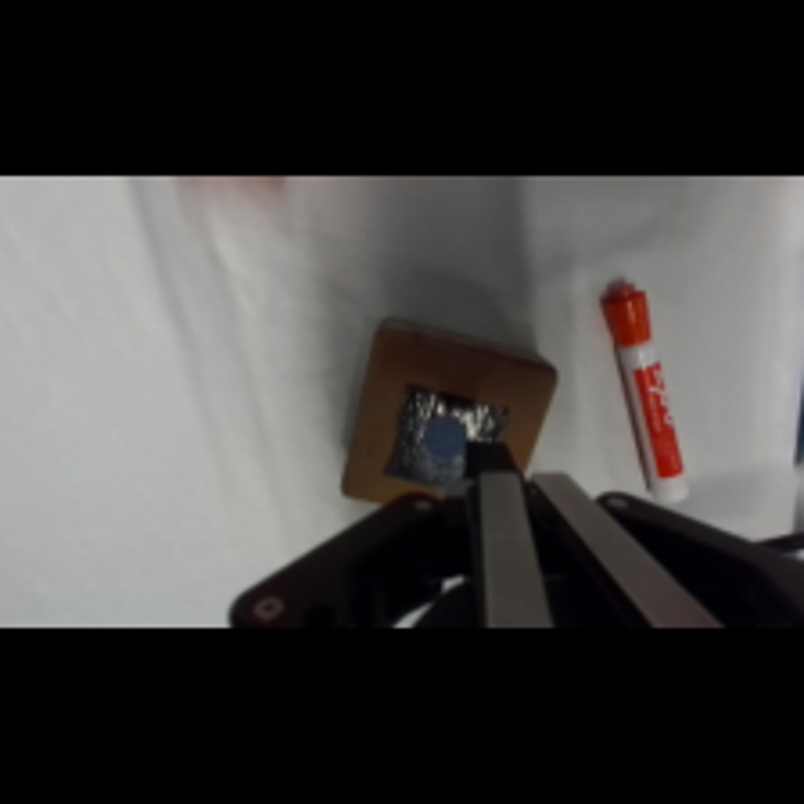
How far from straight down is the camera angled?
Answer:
17 degrees.
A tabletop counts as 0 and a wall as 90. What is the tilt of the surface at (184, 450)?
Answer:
0 degrees.
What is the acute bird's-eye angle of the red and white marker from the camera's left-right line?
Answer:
69 degrees.
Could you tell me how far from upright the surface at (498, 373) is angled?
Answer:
88 degrees.
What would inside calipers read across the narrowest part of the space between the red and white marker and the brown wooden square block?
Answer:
4.3 cm.
